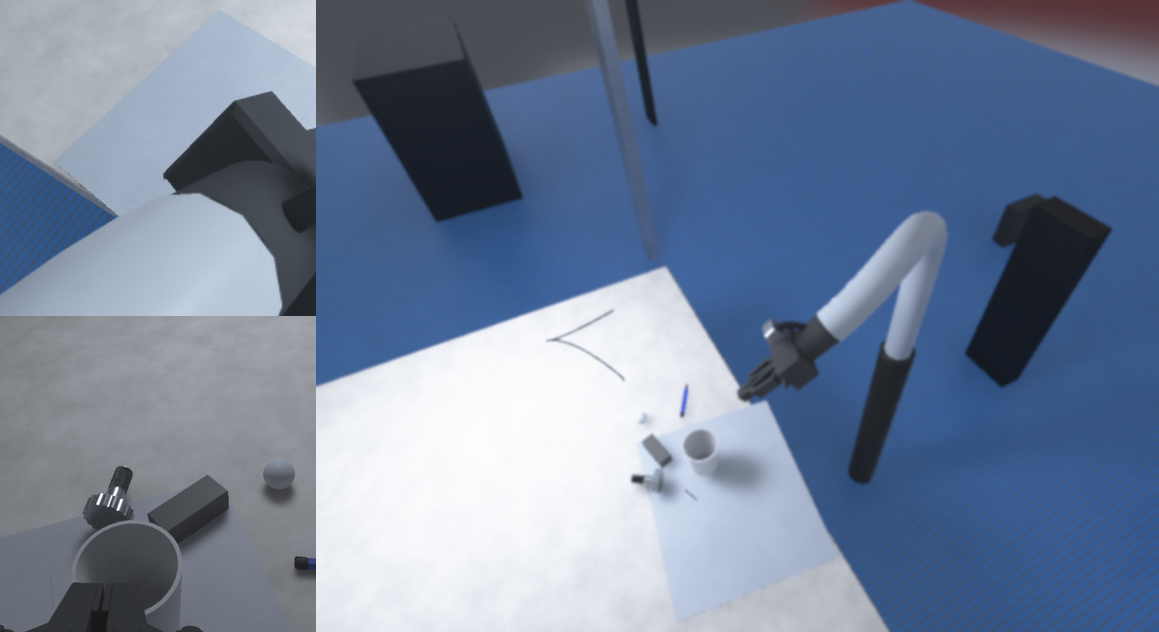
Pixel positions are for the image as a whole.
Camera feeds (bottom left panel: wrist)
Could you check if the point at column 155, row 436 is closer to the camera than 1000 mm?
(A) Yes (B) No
A
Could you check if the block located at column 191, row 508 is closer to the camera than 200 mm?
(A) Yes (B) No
B
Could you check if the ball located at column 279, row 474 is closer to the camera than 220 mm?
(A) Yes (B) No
B
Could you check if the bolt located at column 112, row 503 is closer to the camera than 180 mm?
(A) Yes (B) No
B
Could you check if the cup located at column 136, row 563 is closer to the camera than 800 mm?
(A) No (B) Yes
B
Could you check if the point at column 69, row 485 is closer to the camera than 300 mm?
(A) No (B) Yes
A
